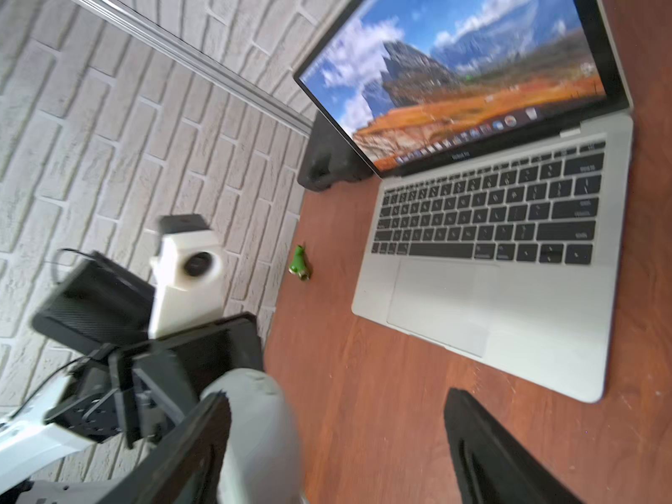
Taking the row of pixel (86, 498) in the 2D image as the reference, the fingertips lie above it.
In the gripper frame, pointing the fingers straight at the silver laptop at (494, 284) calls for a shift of 0.150 meters to the right and 0.064 meters down.
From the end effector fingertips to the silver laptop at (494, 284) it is 0.235 meters.
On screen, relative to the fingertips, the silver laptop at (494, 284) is higher.
